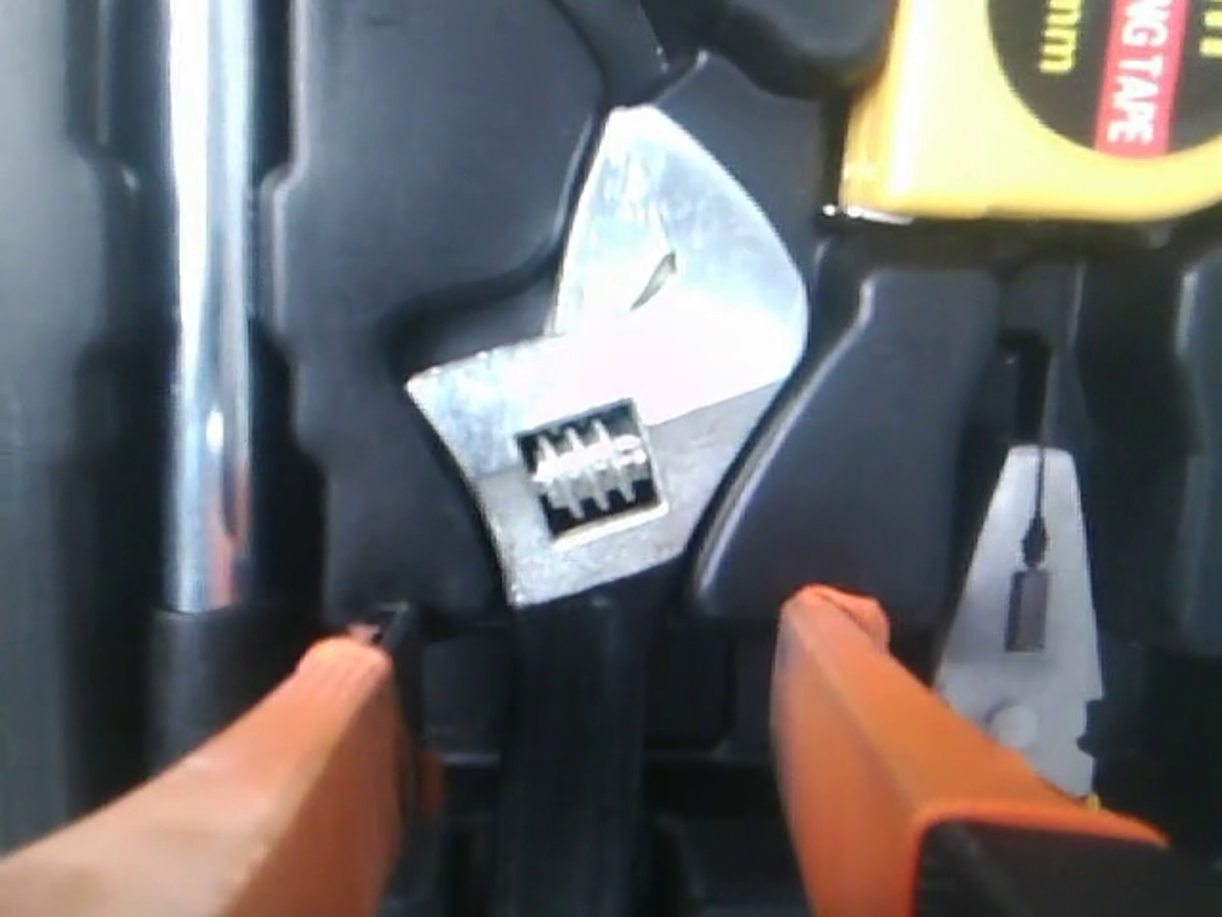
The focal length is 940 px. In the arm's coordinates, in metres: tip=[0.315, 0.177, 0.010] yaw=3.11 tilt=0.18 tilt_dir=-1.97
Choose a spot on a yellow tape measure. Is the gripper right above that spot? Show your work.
Yellow tape measure: pixel (1012, 98)
Spot straight below the gripper: (603, 666)
Gap right in the picture ≈ 0.046 m
Gap up in the picture ≈ 0.070 m
Picture right, in the arm's axes = (cos(yaw), sin(yaw)) = (cos(3.11), sin(3.11)) = (-1.000, 0.032)
Picture up, in the arm's axes = (-sin(yaw), cos(yaw)) = (-0.032, -1.000)
Move = gap right × picture right + gap up × picture up = 0.046 × (-1.000, 0.032) + 0.070 × (-0.032, -1.000) = (-0.048, -0.069) m
Target = tip + move = (0.315, 0.177) + (-0.048, -0.069) = (0.267, 0.108) m
Length of the move = √((-0.048)² + (-0.069)²) = 0.084 m
Lined up (within 0.02 m)? 0.084 ≥ 0.02, so no
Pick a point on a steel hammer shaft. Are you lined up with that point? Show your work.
Steel hammer shaft: pixel (201, 287)
Spot straight below the gripper: (603, 666)
Gap right in the picture ≈ -0.048 m
Gap up in the picture ≈ 0.048 m
Picture right, in the arm's axes = (cos(yaw), sin(yaw)) = (cos(3.11), sin(3.11)) = (-1.000, 0.032)
Picture up, in the arm's axes = (-sin(yaw), cos(yaw)) = (-0.032, -1.000)
Move = gap right × picture right + gap up × picture up = -0.048 × (-1.000, 0.032) + 0.048 × (-0.032, -1.000) = (0.046, -0.050) m
Target = tip + move = (0.315, 0.177) + (0.046, -0.050) = (0.361, 0.127) m
Length of the move = √(0.046² + (-0.050)²) = 0.068 m
Lined up (within 0.02 m)? 0.068 ≥ 0.02, so no
